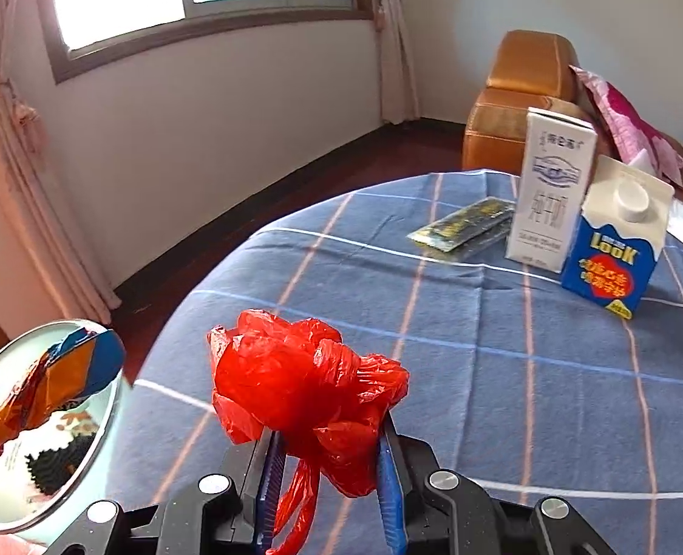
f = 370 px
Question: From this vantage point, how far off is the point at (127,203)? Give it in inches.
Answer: About 44.8 inches.

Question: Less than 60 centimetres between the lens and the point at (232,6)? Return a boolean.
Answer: False

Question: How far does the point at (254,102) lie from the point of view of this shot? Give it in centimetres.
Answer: About 149.0 centimetres.

